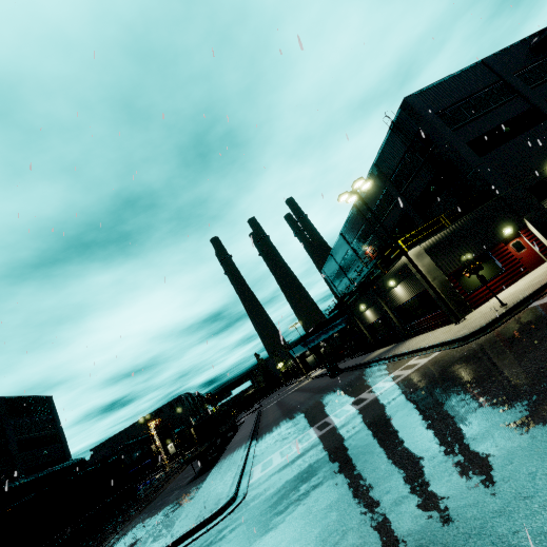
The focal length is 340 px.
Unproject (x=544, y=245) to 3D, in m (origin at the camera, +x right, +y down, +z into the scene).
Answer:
(17.18, -1.89, 21.88)

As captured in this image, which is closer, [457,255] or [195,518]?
[195,518]

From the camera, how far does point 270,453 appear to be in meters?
18.2

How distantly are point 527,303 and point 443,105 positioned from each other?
1775cm

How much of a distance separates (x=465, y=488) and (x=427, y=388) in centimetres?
693

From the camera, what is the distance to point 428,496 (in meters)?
5.94

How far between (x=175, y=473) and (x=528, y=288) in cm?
4016

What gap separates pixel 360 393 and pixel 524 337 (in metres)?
9.65

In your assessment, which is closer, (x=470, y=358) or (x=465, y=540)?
(x=465, y=540)

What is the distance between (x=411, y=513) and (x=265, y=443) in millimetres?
18835

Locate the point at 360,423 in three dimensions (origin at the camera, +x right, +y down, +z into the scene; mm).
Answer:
(3245, 5521, 13037)

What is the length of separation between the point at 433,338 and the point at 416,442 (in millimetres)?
12528

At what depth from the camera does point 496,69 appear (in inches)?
1042

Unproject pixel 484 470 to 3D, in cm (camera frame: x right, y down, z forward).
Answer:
(336, 312, 569)

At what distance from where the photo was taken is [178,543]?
39.2 ft

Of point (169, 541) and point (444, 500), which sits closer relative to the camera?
point (444, 500)

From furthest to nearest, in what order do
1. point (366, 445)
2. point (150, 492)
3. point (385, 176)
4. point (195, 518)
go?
point (150, 492) → point (385, 176) → point (195, 518) → point (366, 445)

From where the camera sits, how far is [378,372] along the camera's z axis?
72.4 ft

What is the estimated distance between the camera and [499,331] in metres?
13.5

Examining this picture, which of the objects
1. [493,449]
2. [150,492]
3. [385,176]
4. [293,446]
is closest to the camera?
[493,449]

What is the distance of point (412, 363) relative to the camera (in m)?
18.2

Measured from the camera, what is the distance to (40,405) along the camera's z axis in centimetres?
3788

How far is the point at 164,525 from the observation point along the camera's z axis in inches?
613
